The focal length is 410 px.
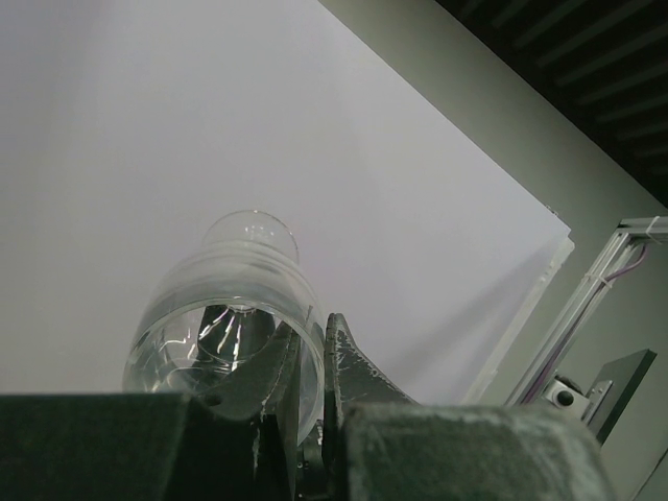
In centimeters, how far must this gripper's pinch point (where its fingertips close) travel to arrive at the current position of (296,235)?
51.9

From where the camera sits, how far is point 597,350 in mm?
2110

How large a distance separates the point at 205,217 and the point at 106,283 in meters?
0.169

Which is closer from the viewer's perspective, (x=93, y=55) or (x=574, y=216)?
(x=93, y=55)

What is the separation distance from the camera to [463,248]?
0.739m

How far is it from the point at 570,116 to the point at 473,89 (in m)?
0.606

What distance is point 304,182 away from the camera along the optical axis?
0.657m

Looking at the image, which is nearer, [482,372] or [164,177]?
[164,177]

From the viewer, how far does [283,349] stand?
4.19 inches

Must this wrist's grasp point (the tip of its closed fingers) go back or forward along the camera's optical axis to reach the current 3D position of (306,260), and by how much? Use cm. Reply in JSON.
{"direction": "forward", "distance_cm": 51.9}

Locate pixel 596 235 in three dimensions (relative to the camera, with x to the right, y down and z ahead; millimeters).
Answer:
(1471, -106, 2297)

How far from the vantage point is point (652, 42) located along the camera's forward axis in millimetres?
1662

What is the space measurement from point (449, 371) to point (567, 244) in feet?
1.128

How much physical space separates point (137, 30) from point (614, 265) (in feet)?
2.700

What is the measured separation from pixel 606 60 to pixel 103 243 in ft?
7.159

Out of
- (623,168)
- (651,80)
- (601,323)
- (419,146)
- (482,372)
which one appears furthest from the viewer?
(623,168)

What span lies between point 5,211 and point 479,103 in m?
2.081

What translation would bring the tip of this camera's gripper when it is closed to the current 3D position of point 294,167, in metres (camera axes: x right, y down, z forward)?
(-0.063, -0.163, 0.503)

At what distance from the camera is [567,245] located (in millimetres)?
796

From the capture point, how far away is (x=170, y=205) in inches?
23.88

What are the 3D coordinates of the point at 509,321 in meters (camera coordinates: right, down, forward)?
(0.328, 0.130, 0.775)

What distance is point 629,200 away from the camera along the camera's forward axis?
2349 millimetres

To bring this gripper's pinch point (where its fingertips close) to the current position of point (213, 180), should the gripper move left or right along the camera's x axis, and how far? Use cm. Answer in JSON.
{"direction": "left", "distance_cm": 18.4}

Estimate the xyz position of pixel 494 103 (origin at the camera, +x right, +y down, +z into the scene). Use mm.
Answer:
(817, -790, 2125)

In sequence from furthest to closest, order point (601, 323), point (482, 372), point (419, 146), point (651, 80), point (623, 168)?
point (623, 168)
point (601, 323)
point (651, 80)
point (482, 372)
point (419, 146)

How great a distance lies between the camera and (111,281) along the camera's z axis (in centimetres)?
58.8

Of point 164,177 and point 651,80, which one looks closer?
point 164,177
